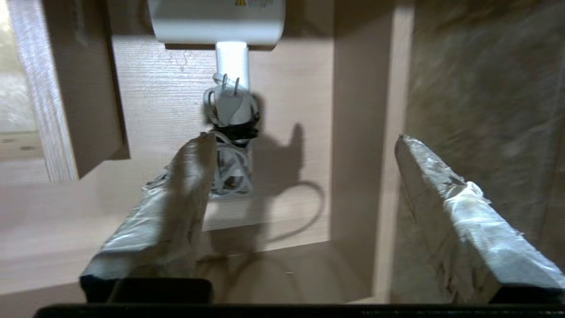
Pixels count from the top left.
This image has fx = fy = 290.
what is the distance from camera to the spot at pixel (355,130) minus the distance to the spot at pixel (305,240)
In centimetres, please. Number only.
-7.7
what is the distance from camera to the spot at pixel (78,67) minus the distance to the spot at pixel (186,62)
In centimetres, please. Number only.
-8.3
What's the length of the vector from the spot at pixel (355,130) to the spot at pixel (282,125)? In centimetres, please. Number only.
8.8
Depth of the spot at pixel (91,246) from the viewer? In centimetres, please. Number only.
32.2
